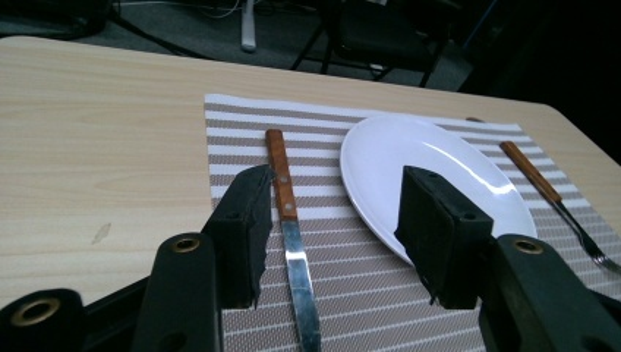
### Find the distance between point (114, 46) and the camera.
132.3 centimeters

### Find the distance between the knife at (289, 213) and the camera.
24.1 centimeters

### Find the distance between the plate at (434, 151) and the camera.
35.3 centimeters

